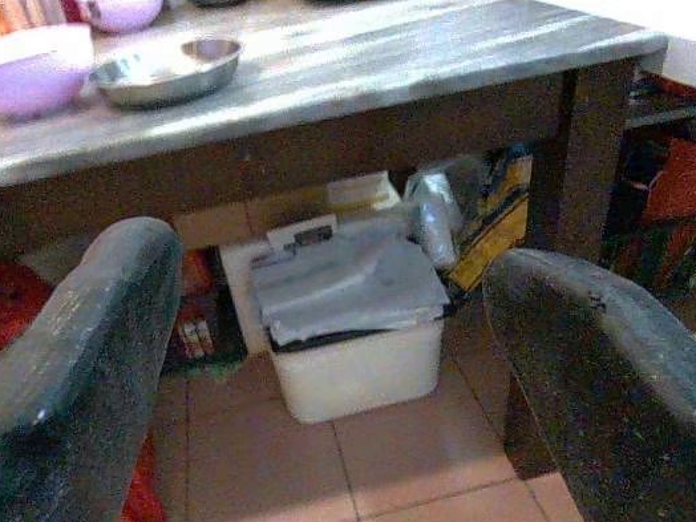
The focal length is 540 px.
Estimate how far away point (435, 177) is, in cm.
115.5
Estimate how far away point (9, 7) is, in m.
0.657
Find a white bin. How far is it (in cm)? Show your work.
Pixel: (376, 369)
Edge pixels: (282, 388), (438, 360)
Span in pixels = sqrt((438 - 282)**2 + (388 - 360)**2) = 158 px
Physical span ~ 29.2 cm
Distance = focal length * physical span / span in pixels = 540 * 29.2 / 158 = 99.8 cm
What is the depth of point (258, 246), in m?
1.045
